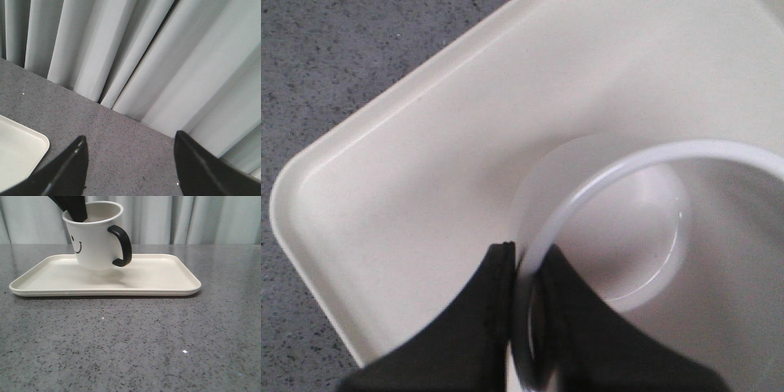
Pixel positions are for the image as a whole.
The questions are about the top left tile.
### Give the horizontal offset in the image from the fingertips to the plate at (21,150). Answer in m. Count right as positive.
-0.252

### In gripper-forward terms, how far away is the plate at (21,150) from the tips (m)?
0.286

